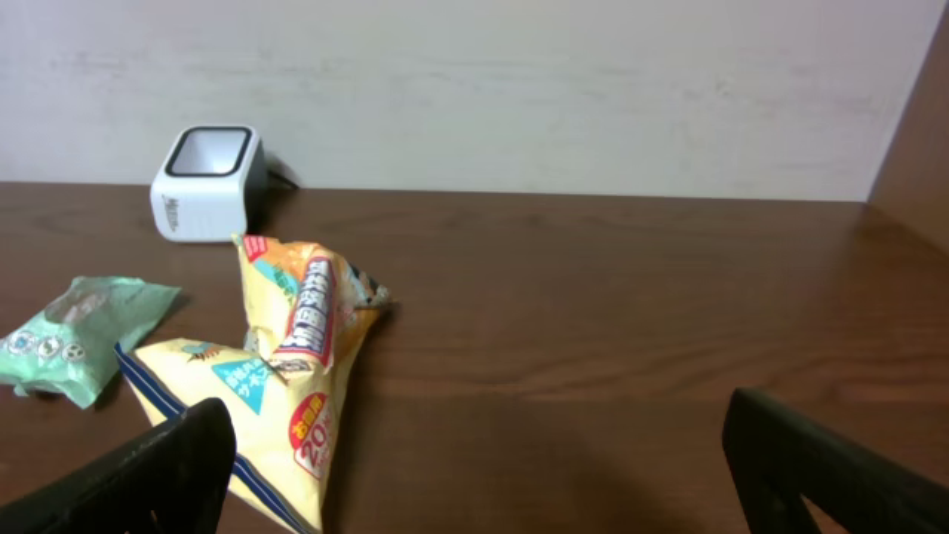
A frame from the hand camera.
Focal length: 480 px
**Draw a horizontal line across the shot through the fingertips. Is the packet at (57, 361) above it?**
Yes.

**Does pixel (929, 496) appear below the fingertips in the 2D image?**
Yes.

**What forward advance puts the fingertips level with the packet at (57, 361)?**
16.4 cm.

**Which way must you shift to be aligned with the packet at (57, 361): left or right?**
Going by the photo, left.

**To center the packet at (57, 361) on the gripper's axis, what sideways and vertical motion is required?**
You'd move 25.1 cm left and 10.2 cm down.

